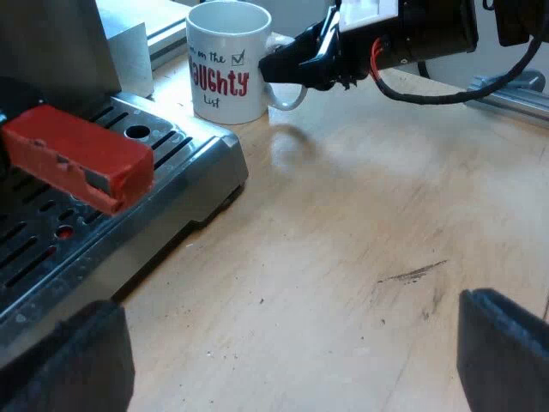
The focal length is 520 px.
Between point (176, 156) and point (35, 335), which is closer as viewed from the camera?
point (35, 335)

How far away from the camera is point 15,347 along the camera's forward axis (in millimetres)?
286

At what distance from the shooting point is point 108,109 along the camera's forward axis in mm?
442

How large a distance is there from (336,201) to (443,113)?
0.206 metres

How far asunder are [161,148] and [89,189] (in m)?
0.240

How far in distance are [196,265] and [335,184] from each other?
157 mm

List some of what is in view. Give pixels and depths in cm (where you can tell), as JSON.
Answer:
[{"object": "metal rail", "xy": [510, 90]}, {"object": "white mug", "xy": [225, 64], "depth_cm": 48.6}]

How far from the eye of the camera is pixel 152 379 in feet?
1.046

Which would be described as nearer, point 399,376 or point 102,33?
point 399,376

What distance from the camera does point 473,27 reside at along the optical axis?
0.385 metres

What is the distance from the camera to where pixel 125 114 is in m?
0.440

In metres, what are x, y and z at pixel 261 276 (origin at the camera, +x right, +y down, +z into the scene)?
(-0.015, 0.043, 0.386)

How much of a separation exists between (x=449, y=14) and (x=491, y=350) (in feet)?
1.098

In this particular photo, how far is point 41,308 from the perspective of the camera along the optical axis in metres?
0.299

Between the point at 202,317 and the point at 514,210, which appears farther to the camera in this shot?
the point at 514,210

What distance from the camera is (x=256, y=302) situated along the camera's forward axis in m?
0.367

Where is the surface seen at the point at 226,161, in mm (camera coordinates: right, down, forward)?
(-44, -47, 423)

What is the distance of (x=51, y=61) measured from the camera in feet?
1.267
